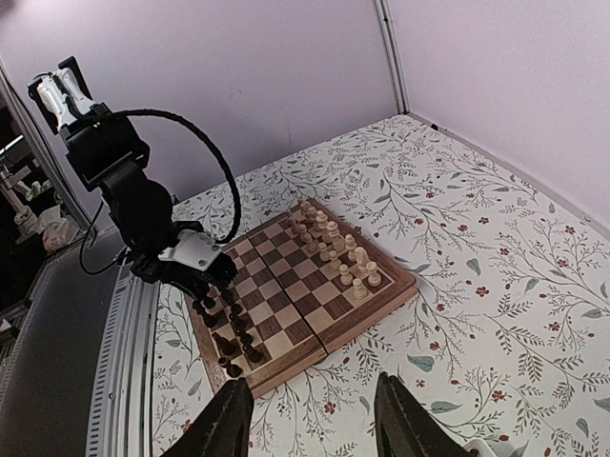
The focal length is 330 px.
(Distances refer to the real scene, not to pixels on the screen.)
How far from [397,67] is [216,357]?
0.862m

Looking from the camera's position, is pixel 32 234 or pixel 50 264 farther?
pixel 32 234

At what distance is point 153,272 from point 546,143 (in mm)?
640

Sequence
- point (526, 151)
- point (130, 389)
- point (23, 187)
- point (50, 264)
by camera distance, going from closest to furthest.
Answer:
point (130, 389) → point (526, 151) → point (50, 264) → point (23, 187)

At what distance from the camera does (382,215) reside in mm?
549

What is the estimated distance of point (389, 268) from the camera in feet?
1.380

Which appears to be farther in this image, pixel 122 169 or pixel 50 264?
pixel 50 264

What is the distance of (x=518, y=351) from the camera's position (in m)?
0.292

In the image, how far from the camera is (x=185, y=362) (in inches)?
16.62

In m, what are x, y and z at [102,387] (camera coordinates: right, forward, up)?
(-0.331, 0.412, -0.261)

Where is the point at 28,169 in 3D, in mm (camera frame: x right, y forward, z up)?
(-891, 765, 181)

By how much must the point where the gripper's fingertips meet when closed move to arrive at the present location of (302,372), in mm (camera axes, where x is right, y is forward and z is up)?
(-6, 272, -124)

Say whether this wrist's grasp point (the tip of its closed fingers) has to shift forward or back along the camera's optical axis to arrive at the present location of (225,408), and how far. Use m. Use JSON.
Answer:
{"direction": "back", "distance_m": 0.020}

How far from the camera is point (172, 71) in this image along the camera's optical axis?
715mm

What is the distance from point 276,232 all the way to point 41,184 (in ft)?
3.966

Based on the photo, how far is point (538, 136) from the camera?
0.462 m

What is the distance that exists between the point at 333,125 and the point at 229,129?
0.973 ft

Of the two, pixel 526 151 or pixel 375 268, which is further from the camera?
pixel 526 151

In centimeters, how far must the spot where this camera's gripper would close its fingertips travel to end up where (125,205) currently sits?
26.1

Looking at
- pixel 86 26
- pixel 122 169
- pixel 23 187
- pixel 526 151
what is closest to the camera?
pixel 122 169

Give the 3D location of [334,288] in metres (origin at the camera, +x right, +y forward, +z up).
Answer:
(0.036, 0.423, -0.082)

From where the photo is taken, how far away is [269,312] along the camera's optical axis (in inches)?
16.59

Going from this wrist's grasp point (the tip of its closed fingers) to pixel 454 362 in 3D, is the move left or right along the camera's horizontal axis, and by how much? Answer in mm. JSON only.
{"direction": "right", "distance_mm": 163}

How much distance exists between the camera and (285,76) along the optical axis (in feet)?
2.629

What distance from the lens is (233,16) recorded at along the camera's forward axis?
0.680 m

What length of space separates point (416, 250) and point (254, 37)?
25.54 inches

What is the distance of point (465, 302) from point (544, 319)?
0.107 m
